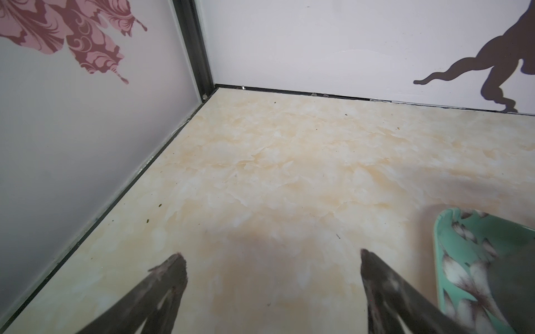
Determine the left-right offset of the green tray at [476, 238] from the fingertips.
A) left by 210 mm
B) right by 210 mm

B

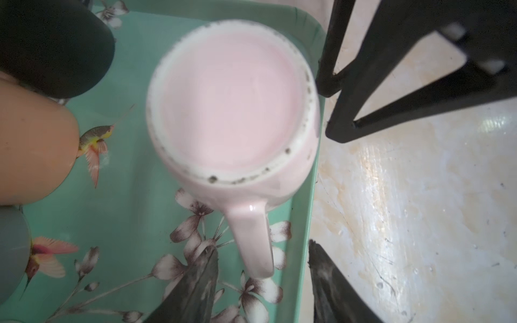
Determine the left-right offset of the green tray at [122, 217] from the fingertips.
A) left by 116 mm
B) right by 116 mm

A

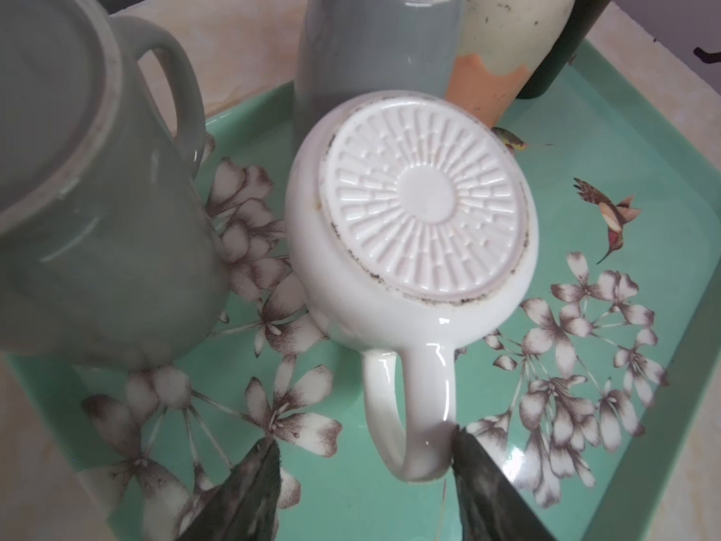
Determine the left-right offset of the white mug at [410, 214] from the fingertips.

right by 16 mm

